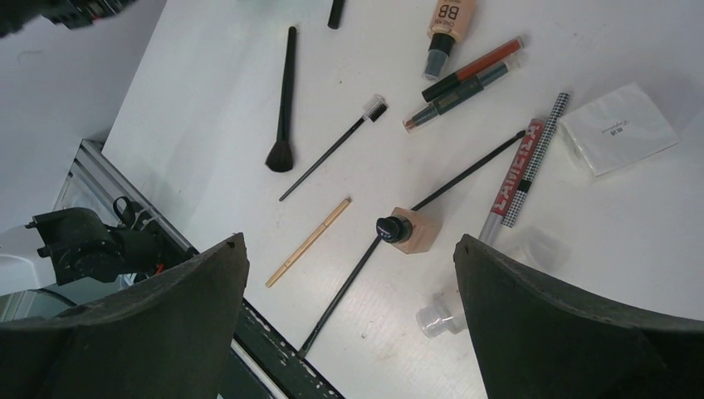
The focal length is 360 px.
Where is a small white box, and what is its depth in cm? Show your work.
Position in the image: (619, 130)
Edge pixels: (602, 97), (633, 162)
Size in pixels = √((633 - 602)² + (162 - 97)²) = 72 px
Real size ≈ 5.3 cm
Distance = focal length × real size / size in pixels = 360 × 5.3 / 72 = 26.5 cm
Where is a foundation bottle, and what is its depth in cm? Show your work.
Position in the image: (446, 24)
Edge pixels: (428, 31), (458, 42)
Size in pixels = √((458 - 428)² + (42 - 31)²) = 32 px
Real size ≈ 3.1 cm
Distance = focal length × real size / size in pixels = 360 × 3.1 / 32 = 34.9 cm
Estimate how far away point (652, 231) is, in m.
0.28
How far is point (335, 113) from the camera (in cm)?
42.6
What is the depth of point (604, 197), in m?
0.30
